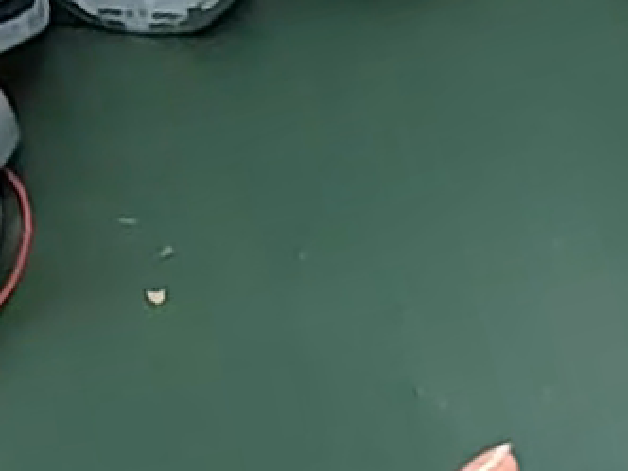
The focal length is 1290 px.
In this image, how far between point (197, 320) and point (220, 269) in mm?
20

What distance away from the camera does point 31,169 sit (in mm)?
477

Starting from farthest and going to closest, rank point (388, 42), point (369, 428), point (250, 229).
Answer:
1. point (388, 42)
2. point (250, 229)
3. point (369, 428)

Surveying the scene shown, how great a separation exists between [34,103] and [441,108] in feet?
0.51

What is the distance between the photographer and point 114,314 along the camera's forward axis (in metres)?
0.44

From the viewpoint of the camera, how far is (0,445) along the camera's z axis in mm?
418

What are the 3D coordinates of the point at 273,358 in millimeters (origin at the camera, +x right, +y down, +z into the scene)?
(-13, 40, 425)

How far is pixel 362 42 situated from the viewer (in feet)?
1.63

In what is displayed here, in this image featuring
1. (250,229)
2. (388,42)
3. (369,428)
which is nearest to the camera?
(369,428)

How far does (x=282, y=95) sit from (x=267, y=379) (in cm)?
11.7

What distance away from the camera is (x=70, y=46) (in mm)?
509

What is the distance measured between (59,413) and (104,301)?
4.1cm

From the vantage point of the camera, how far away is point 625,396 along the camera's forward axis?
1.309ft

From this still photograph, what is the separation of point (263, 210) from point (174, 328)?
2.06 inches

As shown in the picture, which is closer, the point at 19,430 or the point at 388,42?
the point at 19,430

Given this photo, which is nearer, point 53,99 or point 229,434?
point 229,434

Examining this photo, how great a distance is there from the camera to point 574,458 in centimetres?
39.2

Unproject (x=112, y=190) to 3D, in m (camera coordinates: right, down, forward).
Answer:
(-0.072, -0.016, 0.467)

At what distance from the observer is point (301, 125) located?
0.48 metres

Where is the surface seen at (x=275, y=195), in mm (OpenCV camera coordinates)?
(-14, -14, 457)

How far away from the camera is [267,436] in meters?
0.41

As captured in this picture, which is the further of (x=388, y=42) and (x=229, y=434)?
(x=388, y=42)
